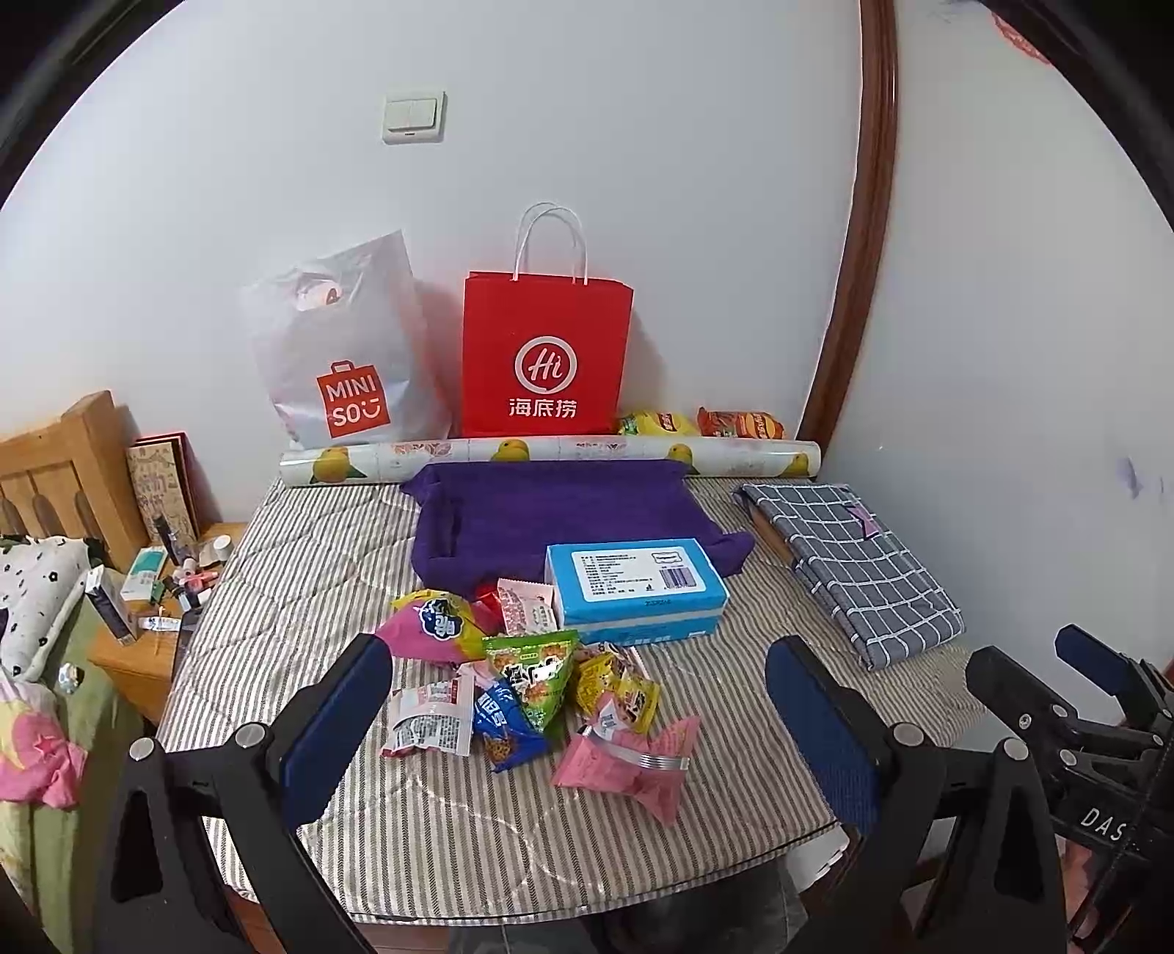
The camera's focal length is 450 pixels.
Estimate how far from the lens the white Miniso bag is. Give it in cm. Round it. Just the number.
=> 46
I need the width of the blue tissue pack. Give it in cm. Round it. Just the number.
=> 10
